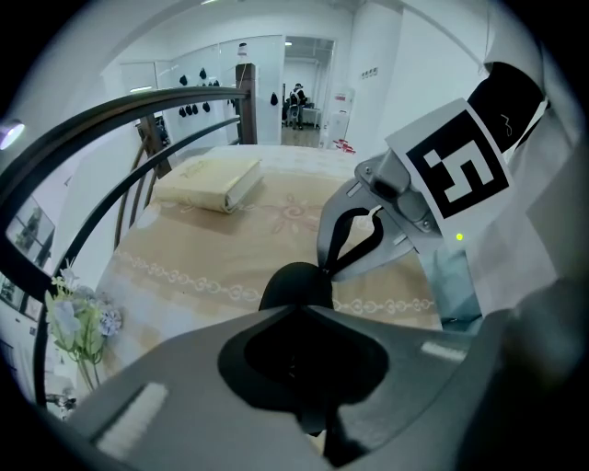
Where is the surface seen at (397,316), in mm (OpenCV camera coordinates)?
(132, 104, 143)

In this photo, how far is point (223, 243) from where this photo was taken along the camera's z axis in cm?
19.5

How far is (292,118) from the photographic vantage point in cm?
335.8

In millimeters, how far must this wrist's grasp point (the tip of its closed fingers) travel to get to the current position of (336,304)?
65

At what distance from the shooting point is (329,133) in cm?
166.3

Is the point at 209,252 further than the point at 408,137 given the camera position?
Yes

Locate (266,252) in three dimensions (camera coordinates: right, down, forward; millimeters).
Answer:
(-42, 21, 192)

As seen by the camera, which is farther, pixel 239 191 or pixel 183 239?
pixel 239 191

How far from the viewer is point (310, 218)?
0.792ft

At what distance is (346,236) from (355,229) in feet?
0.254

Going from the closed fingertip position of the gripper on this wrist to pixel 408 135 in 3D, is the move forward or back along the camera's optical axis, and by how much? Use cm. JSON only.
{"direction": "back", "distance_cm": 4.8}

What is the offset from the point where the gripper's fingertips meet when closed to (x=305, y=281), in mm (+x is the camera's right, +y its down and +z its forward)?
(0, -12, 14)

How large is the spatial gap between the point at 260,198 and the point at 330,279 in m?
0.204

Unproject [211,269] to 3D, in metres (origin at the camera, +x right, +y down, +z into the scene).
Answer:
(-0.114, 0.044, 0.167)

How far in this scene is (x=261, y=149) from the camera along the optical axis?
46.1 centimetres

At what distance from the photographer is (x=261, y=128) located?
8.075 ft

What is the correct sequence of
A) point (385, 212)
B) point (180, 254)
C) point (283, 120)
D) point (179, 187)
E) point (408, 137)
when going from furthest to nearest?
1. point (283, 120)
2. point (179, 187)
3. point (180, 254)
4. point (385, 212)
5. point (408, 137)

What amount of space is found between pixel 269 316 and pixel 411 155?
0.137 m

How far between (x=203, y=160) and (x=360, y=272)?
1.291 feet

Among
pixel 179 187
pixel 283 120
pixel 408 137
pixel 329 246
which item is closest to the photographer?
pixel 408 137

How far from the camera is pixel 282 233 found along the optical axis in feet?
0.709

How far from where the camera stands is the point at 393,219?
108mm

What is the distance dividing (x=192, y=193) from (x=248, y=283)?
191mm

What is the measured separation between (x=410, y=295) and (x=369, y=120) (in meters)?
1.813

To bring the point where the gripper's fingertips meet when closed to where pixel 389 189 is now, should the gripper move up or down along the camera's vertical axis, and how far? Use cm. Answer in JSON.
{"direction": "up", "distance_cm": 8.8}

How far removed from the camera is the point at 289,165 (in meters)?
0.377

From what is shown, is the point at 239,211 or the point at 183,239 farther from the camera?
the point at 239,211
